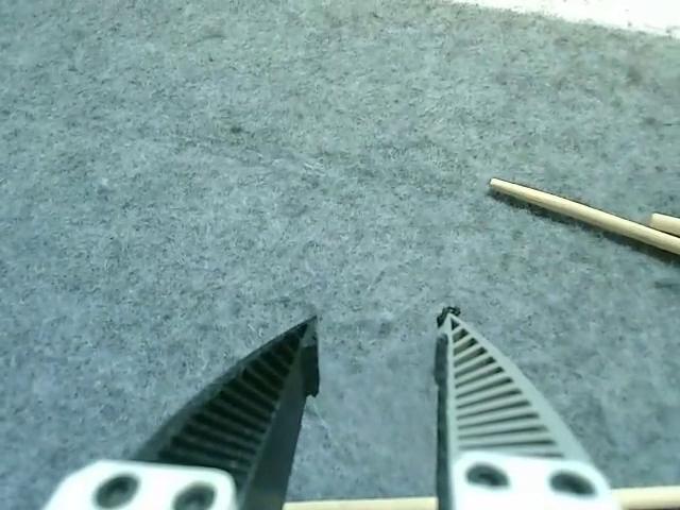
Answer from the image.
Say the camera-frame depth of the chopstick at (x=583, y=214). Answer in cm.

18.0 centimetres

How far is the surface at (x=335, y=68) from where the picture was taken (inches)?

8.9 inches

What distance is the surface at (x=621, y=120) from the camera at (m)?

0.199 metres

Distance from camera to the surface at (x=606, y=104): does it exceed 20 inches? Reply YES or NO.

NO

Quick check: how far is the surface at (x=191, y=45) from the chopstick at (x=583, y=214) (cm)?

19.8 centimetres

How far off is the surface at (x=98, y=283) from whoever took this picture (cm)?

19.1 centimetres

